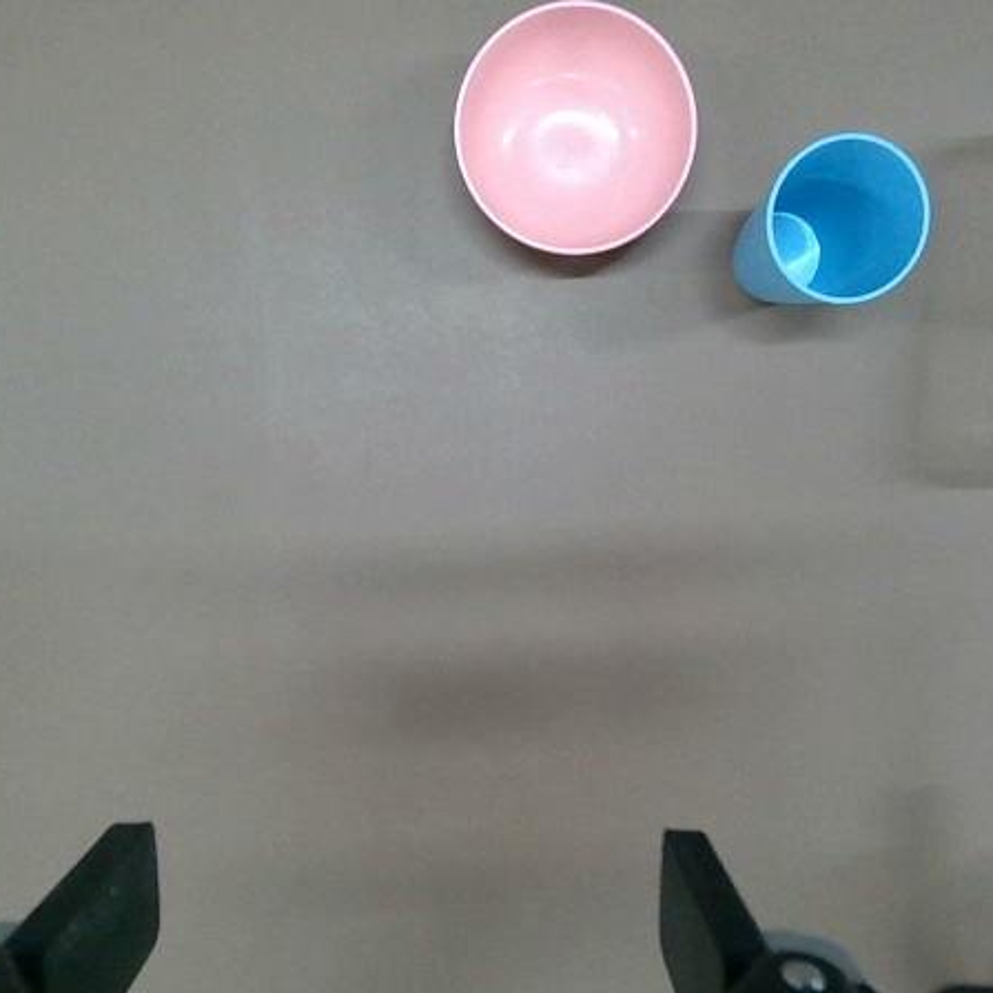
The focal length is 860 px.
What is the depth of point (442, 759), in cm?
58.0
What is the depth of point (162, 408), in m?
0.549
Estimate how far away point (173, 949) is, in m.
0.600
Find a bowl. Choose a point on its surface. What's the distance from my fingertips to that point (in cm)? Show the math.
Where the fingertips would meet: at (416, 847), depth ≈ 16.4 cm
Bowl: at (579, 120), depth ≈ 51.2 cm
Ahead = object depth − fingertip depth = 51.2 − 16.4 = 34.8 cm
Right of the fingertips ≈ 7.5 cm
Down from the fingertips ≈ -30.9 cm
Total distance = √(ahead² + right² + down²) = √(34.8² + 7.5² + (-30.9)²) = 47.1 cm
